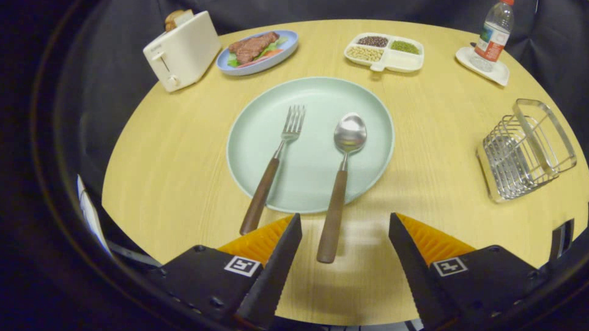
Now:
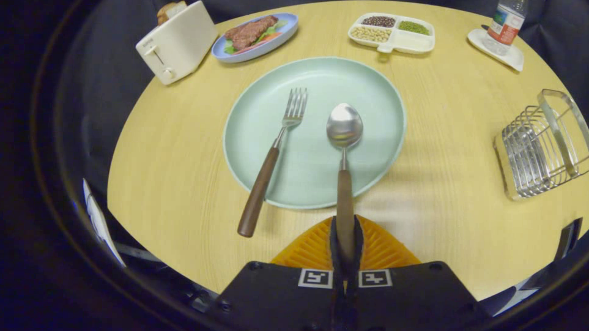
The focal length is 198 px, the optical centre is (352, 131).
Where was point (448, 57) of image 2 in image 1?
[436, 74]
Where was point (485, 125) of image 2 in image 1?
[468, 136]
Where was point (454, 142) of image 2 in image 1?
[439, 154]
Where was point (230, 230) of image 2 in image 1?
[230, 231]
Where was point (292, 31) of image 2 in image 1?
[292, 49]
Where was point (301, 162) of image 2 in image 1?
[299, 170]
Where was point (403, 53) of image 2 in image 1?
[394, 72]
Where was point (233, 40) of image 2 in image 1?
[237, 53]
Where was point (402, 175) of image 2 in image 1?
[390, 186]
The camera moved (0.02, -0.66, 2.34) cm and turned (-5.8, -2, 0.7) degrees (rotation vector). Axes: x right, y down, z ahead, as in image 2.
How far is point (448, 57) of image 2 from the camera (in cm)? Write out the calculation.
In image 1: (436, 74)
Lens distortion: too large to triangulate
Estimated depth ≈ 30.1 cm
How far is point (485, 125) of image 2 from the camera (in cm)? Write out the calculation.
In image 1: (468, 136)
Lens distortion: too large to triangulate
Estimated depth ≈ 21.8 cm
